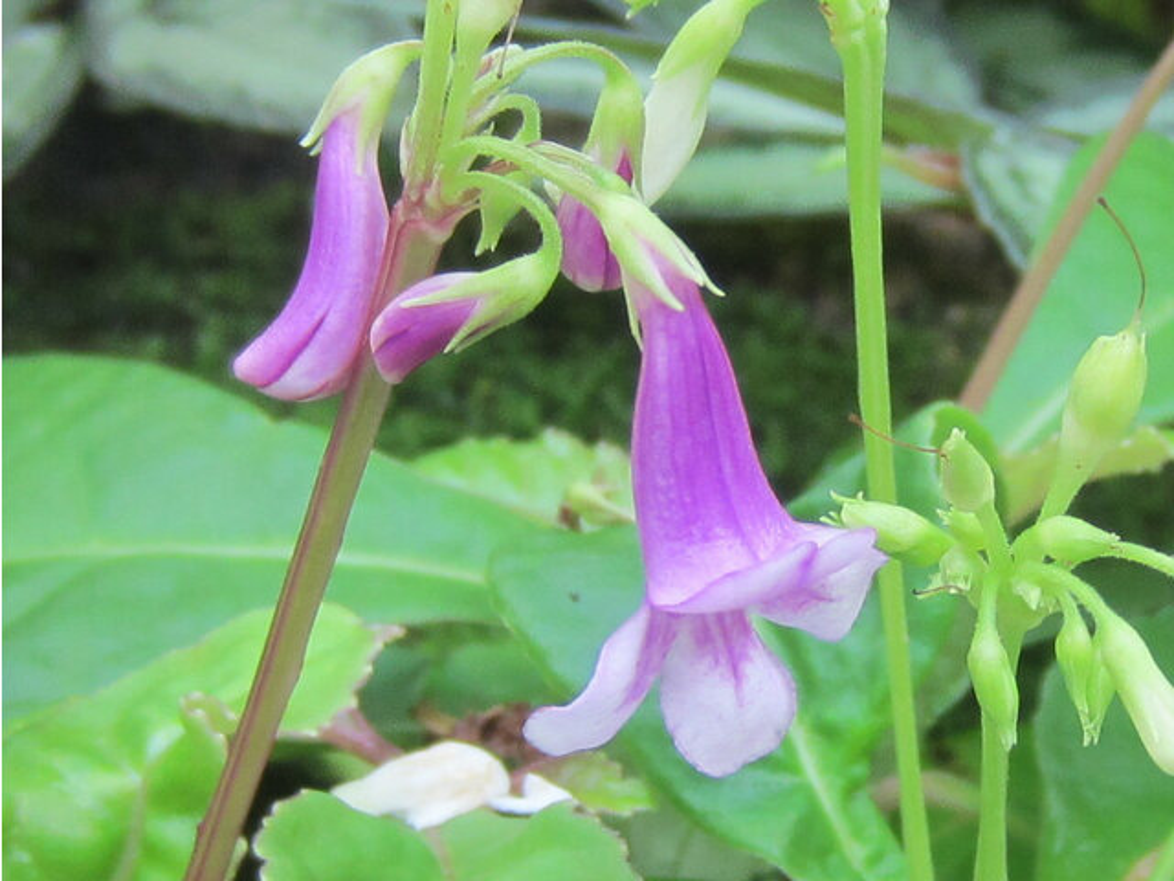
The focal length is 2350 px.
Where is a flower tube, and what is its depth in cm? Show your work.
Pixel: (708, 564)
Opposite edges: (697, 289), (708, 773)
Size in pixels = √((708 − 697)² + (773 − 289)²) = 484 px
Physical size ≈ 3.0 cm
Depth = focal length × physical size ÷ size in pixels = 2350 × 3.0 ÷ 484 = 14.6 cm
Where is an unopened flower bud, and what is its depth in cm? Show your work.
Pixel: (1140, 687)
Opposite edges: (1108, 613), (1173, 773)
Size in pixels = √((1173 − 1108)² + (773 − 613)²) = 173 px
Physical size ≈ 1.0 cm
Depth = focal length × physical size ÷ size in pixels = 2350 × 1.0 ÷ 173 = 13.6 cm
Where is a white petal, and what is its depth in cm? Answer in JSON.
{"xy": [725, 694], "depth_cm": 15.0}
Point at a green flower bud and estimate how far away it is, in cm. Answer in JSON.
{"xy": [1103, 397], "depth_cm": 15.0}
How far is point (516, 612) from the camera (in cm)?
19.8
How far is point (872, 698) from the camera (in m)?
0.195
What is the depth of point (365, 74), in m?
0.150
